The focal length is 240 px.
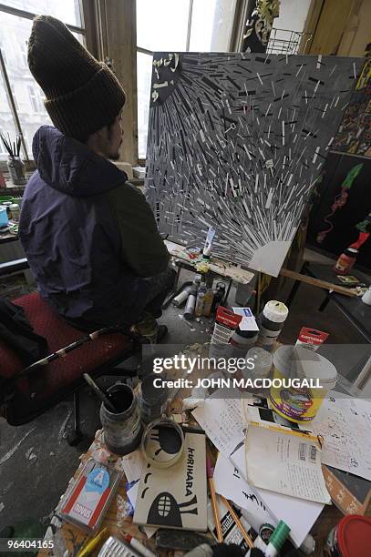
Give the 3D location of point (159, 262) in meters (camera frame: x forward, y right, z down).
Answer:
(1.01, -0.11, -0.07)

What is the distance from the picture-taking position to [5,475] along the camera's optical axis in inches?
38.3

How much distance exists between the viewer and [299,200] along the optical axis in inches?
43.7

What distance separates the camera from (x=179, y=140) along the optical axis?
139 cm

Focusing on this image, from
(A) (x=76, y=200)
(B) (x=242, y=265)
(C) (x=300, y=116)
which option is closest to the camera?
(A) (x=76, y=200)

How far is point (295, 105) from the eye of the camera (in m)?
0.98

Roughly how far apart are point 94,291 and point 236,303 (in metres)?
1.18

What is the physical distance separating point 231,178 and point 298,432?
46.0 inches

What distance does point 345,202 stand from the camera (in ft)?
6.61

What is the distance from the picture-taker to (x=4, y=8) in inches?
55.7

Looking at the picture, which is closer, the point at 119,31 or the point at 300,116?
the point at 300,116

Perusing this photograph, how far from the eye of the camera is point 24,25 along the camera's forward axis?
1507 millimetres

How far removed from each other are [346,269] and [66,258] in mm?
1853

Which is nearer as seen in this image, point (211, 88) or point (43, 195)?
point (43, 195)

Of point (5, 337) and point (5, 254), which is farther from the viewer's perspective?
point (5, 254)

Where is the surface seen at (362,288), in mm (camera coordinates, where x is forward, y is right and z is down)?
(1593, 1198, 65)

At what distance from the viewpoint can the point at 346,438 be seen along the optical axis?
0.62 meters

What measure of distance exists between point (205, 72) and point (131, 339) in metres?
1.35

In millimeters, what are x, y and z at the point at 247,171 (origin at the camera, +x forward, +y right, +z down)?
(1215, 320, -553)

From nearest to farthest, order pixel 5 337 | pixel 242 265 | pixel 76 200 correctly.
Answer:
pixel 5 337
pixel 76 200
pixel 242 265

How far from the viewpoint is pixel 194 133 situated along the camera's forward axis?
1.32m

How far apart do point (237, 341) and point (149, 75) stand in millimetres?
2583

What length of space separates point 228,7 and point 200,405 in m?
3.55
